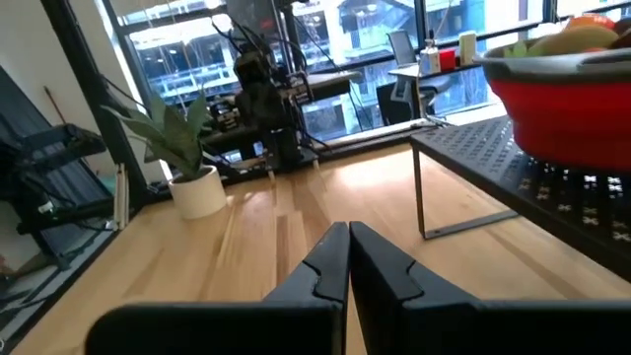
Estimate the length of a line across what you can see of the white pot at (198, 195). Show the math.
True size ≈ 9.3 cm
Edge pixels: (174, 203), (221, 185)
Size in the image = √((221 − 174)² + (203 − 185)²) = 50 px
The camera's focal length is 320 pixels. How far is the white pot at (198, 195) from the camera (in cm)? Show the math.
Depth = focal length × true size ÷ size in the image = 320 × 9.3 ÷ 50 = 59.5 cm
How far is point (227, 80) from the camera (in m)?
3.552
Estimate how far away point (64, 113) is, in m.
3.102
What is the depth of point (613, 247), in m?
0.145
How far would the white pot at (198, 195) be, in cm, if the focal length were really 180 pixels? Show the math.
Depth = focal length × true size ÷ size in the image = 180 × 9.3 ÷ 50 = 33.5 cm
